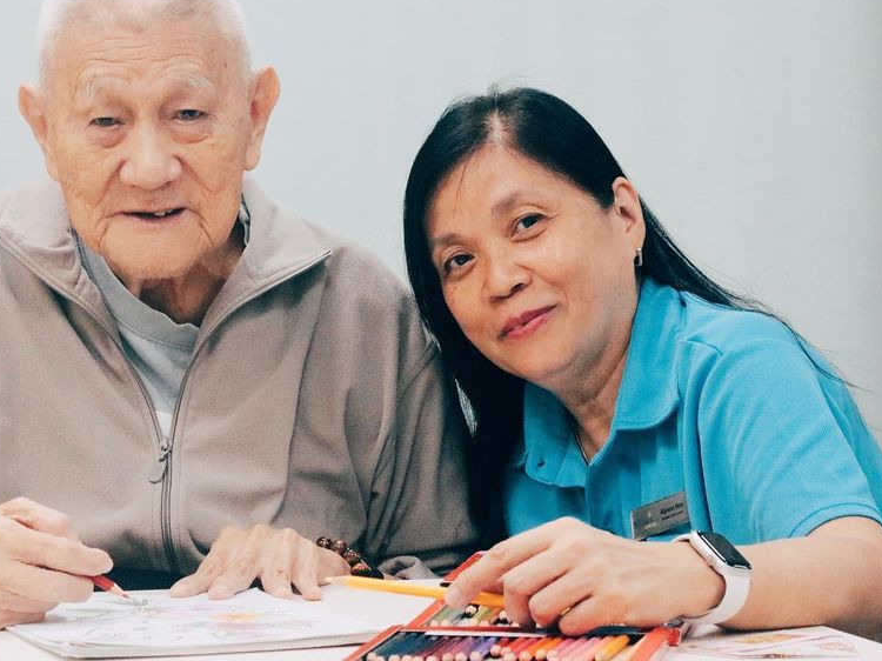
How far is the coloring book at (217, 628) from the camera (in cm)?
207.1
